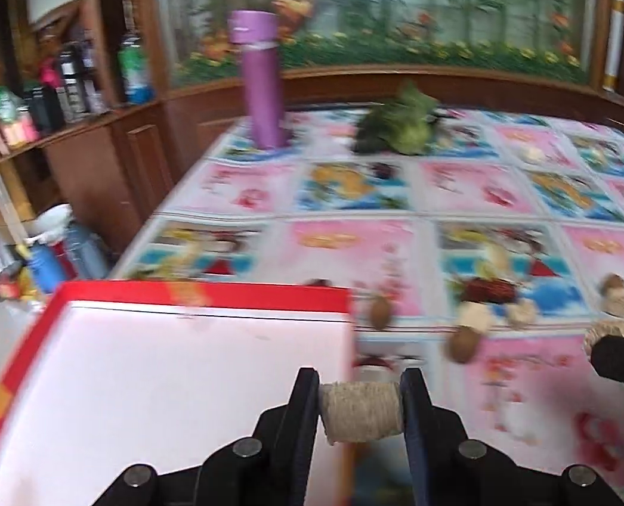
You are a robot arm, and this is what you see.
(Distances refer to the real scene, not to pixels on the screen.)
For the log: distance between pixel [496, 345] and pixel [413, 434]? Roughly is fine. approx. 18 centimetres
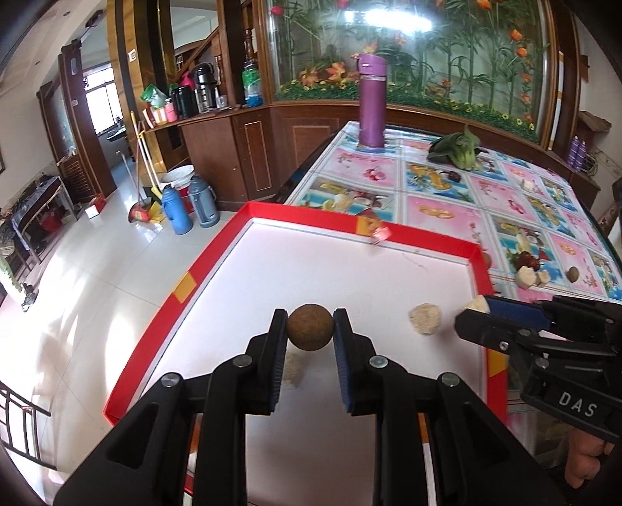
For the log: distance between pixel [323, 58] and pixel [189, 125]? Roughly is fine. approx. 92 centimetres
